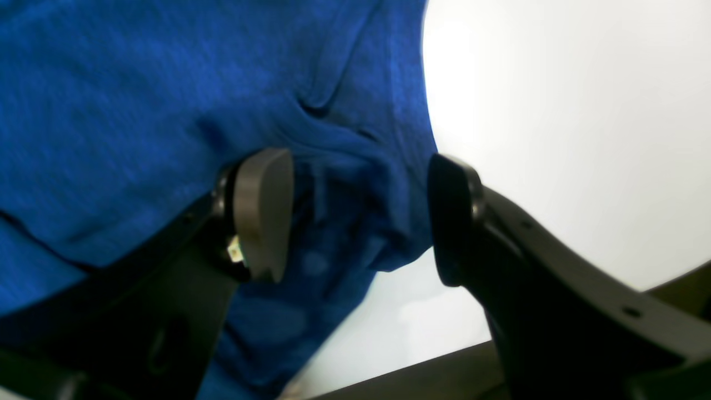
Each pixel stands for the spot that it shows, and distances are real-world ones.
<question>Checking: how far is pixel [339, 196] from pixel [618, 244]?</question>
<answer>~0.224m</answer>
<question>Which has the larger depth value, pixel [260, 169] or pixel [618, 244]?</question>
<answer>pixel [618, 244]</answer>
<question>Which one is deeper in the image, pixel [339, 196] or pixel [631, 122]?</question>
<answer>pixel [631, 122]</answer>
<question>Would you say pixel [284, 324] lies more than 0.3m from where the camera is? Reply YES or NO.</question>
<answer>NO</answer>
